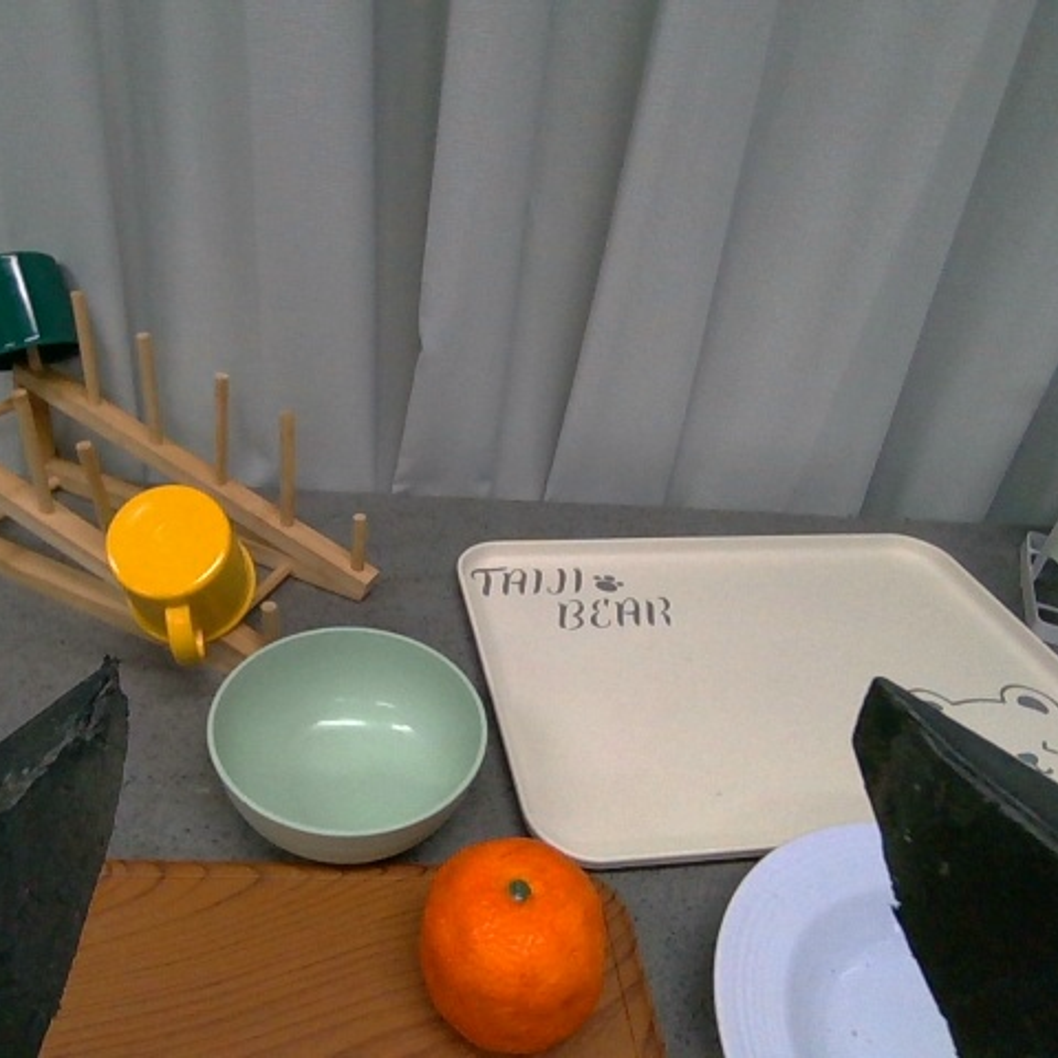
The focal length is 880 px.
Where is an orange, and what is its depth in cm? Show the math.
Position in the image: (516, 942)
Edges: (419, 946), (607, 946)
Size in pixels = 607 - 419 = 188 px
Physical size ≈ 7.0 cm
Depth = focal length × physical size / size in pixels = 880 × 7.0 / 188 = 32.8 cm
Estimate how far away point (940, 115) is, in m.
0.57
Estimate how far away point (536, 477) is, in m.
0.73
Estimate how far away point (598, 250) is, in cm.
62.6
